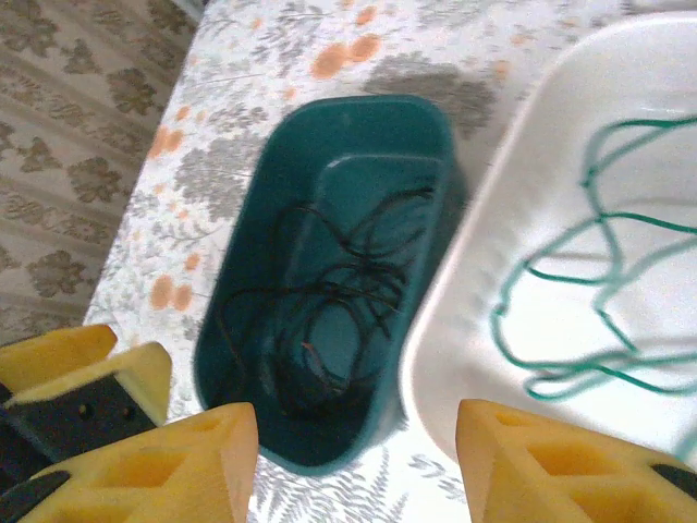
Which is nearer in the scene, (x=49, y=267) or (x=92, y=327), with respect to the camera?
(x=92, y=327)

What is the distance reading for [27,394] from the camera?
16.6 cm

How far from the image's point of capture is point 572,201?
0.262 metres

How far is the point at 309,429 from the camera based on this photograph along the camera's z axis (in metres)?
0.305

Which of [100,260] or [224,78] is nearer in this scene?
[224,78]

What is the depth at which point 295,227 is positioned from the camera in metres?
0.369

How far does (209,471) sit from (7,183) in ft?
2.051

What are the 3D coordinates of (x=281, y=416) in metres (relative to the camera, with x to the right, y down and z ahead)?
(-0.053, 0.117, 0.318)

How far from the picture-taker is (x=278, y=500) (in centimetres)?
32.2

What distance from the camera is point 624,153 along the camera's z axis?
0.252 m

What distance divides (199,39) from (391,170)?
41.1 cm

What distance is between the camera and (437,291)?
22.6cm

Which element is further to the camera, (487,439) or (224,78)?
(224,78)

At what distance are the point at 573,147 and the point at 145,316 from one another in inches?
17.65

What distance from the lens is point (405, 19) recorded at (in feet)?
1.255

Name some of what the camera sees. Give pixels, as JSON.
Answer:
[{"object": "black cable", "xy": [338, 289]}]

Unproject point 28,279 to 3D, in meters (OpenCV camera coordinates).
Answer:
(-0.431, 0.024, 0.561)

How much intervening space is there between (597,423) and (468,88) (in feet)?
0.807
